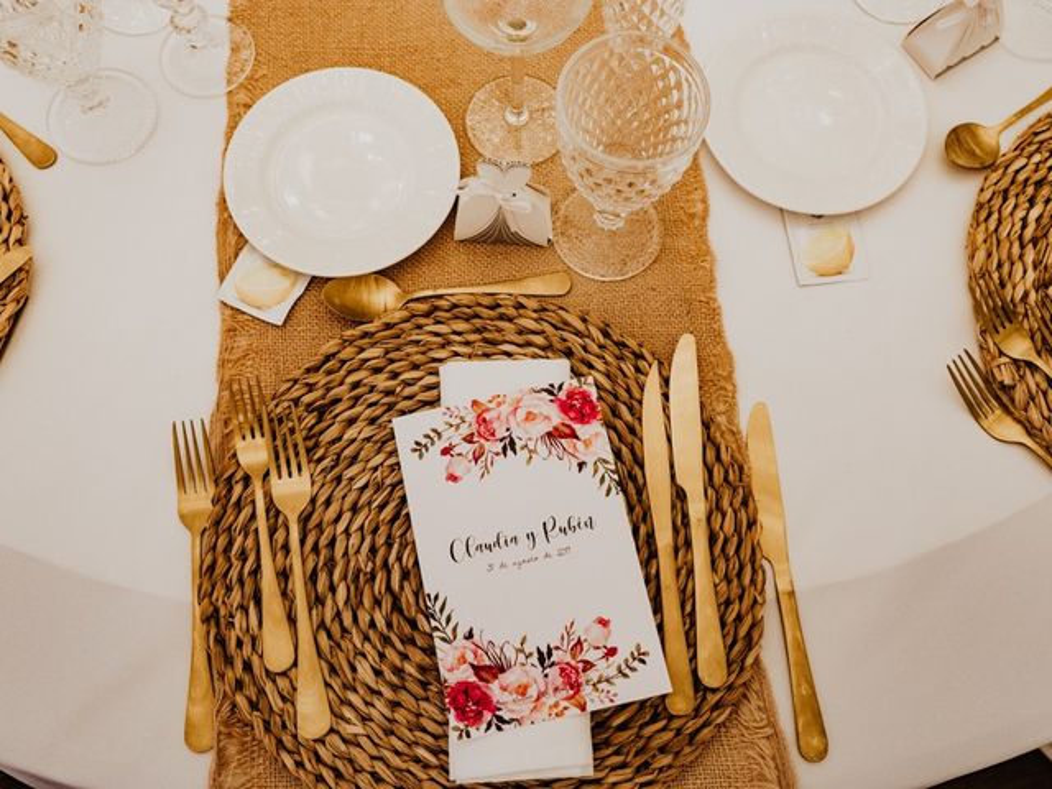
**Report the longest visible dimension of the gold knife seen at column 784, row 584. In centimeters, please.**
22.1 cm

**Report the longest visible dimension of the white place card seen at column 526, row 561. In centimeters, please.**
19.2 cm

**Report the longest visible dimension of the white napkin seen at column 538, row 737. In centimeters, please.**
23.4 cm

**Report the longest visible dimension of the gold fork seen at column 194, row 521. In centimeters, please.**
20.2 cm

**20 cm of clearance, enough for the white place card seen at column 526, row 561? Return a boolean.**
true

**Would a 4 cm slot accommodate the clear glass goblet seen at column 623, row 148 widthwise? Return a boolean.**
false

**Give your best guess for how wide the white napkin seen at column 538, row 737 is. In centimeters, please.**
8.0 cm

